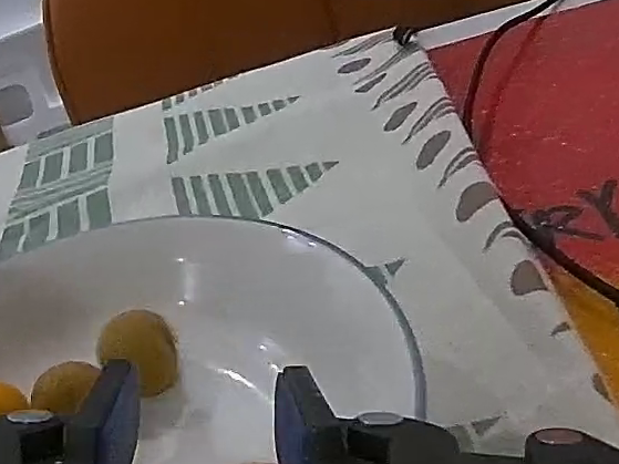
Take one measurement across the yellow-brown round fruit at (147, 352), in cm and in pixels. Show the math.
Actual span ≈ 2.7 cm
Opposite edges: (108, 323), (177, 374)
Apparent span = √((177 - 108)² + (374 - 323)²) = 86 px
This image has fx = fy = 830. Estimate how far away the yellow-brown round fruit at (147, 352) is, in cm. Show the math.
Depth = focal length · actual span / apparent span = 830 · 2.7 / 86 = 26.1 cm
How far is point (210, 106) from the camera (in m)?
0.460
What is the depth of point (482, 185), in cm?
27.0
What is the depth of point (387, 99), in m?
0.378
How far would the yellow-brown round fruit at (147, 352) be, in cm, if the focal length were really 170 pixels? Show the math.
Depth = focal length · actual span / apparent span = 170 · 2.7 / 86 = 5.3 cm
